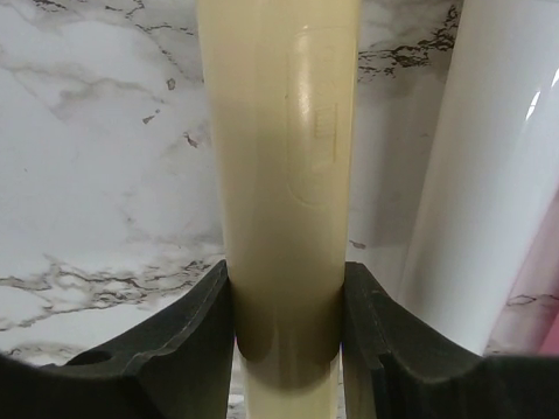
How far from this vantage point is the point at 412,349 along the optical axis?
77mm

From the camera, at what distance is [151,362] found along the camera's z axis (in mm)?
67

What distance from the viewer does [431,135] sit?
0.450 feet

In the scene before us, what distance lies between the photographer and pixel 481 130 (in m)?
0.102

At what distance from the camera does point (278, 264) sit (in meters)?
0.111

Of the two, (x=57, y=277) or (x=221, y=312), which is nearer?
(x=221, y=312)

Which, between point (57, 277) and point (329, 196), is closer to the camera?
point (329, 196)

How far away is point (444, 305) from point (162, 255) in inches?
3.87

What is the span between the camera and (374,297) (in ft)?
0.353

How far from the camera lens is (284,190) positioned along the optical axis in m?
0.101

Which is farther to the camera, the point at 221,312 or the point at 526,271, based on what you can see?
the point at 526,271

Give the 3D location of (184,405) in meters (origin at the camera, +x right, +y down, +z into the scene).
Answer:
(-0.015, 0.032, 0.075)

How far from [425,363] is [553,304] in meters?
0.131

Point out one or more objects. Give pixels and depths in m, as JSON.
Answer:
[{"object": "cream microphone", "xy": [283, 153], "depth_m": 0.097}, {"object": "white microphone", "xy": [522, 141], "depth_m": 0.099}]

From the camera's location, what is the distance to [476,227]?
11.4 cm

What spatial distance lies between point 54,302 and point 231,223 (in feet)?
0.359

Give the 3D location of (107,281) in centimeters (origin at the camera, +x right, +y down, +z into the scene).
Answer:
(-6.4, 2.7, 17.7)
